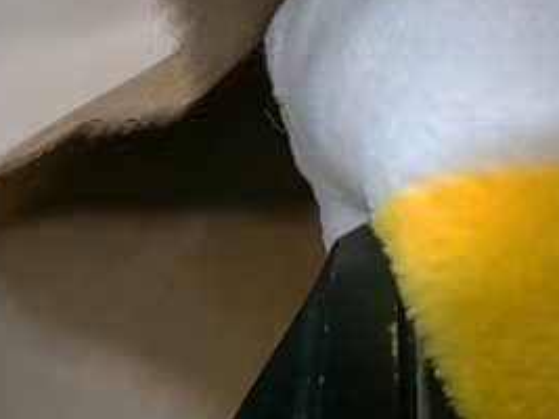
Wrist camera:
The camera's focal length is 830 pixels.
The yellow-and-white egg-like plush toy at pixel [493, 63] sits 2.5 in from the camera.
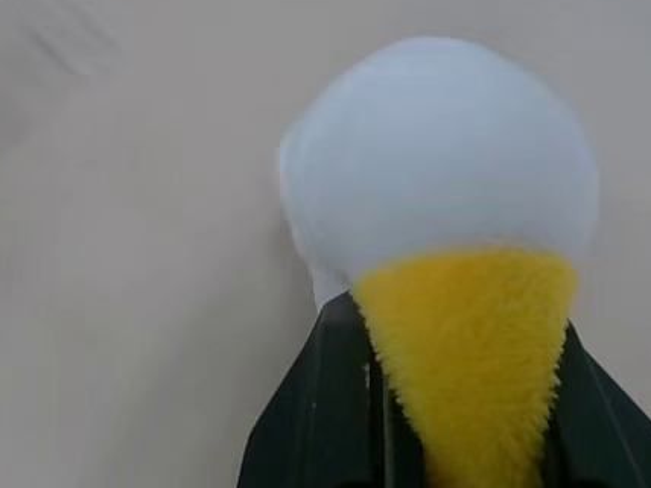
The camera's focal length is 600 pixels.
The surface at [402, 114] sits 3.5 in from the camera.
